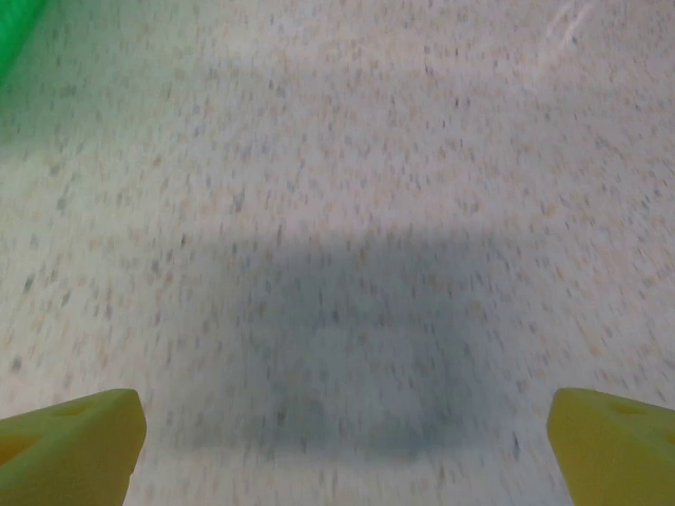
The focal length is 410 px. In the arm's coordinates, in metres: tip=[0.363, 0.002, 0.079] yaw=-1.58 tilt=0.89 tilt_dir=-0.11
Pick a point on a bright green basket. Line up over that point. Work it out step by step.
Bright green basket: pixel (17, 23)
Spot straight below the gripper: (321, 423)
Gap right in the picture ≈ -0.148 m
Gap up in the picture ≈ 0.173 m
Picture right, in the arm's axes = (cos(yaw), sin(yaw)) = (cos(-1.58), sin(-1.58)) = (-0.009, -1.000)
Picture up, in the arm's axes = (-sin(yaw), cos(yaw)) = (1.000, -0.009)
Move = gap right × picture right + gap up × picture up = -0.148 × (-0.009, -1.000) + 0.173 × (1.000, -0.009) = (0.174, 0.146) m
New position = tip + move = (0.363, 0.002) + (0.174, 0.146) = (0.537, 0.148) m
Distance to move = √(0.174² + 0.146²) = 0.227 m
Already lined up (within 0.02 m)? 0.227 ≥ 0.02, so no
